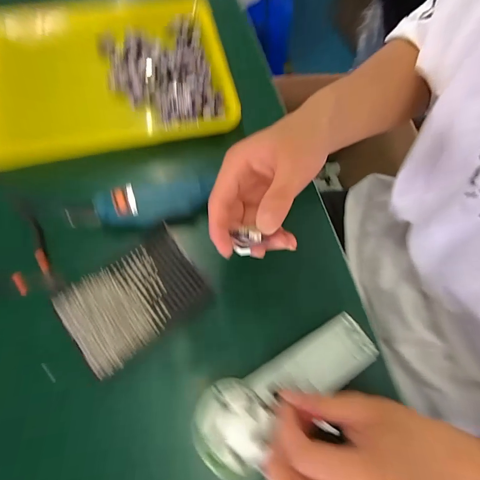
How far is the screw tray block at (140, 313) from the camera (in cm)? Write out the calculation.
Endpoints: (73, 341), (191, 262)
Actual size ~ 14.2 cm
Size in pixels = sqrt((191 - 73)**2 + (341 - 262)**2) = 142 px
Focal length ~ 300 px
Distance = focal length * actual size / size in pixels = 300 * 14.2 / 142 = 30.0 cm
